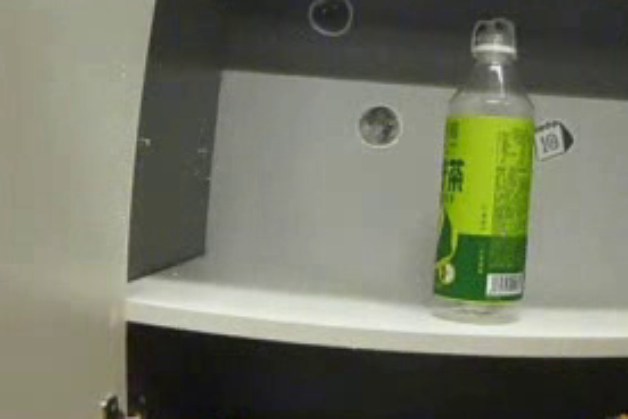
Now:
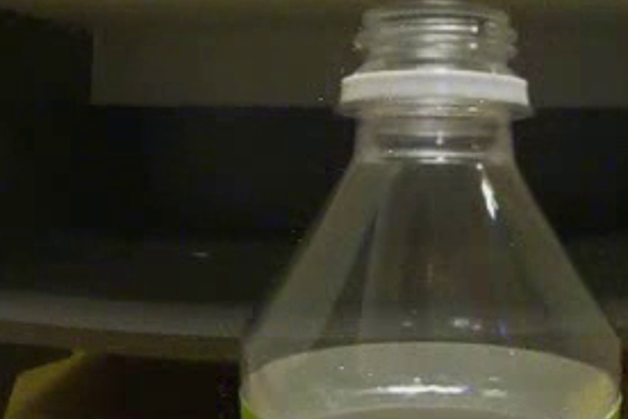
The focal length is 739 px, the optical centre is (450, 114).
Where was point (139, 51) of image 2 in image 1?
hidden
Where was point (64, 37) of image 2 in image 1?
hidden
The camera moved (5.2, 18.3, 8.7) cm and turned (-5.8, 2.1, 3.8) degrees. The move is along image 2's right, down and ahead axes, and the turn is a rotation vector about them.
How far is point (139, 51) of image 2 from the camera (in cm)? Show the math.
Same point in image 1: hidden, so can't triangulate
Depth by eye ~ 54.6 cm
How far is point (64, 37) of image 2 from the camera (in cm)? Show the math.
Same point in image 1: hidden, so can't triangulate
Depth by eye ~ 47.7 cm
